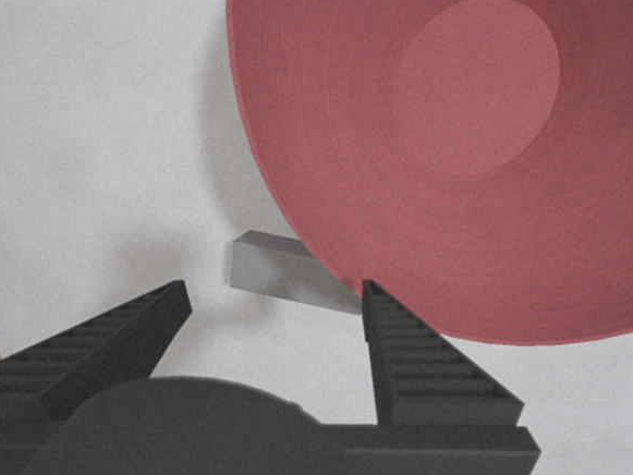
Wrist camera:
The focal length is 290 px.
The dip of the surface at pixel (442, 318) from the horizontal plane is 78°.
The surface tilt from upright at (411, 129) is 90°.
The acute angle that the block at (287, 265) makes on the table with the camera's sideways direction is 10°.
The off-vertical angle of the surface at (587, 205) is 39°.
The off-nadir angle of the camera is 18°.
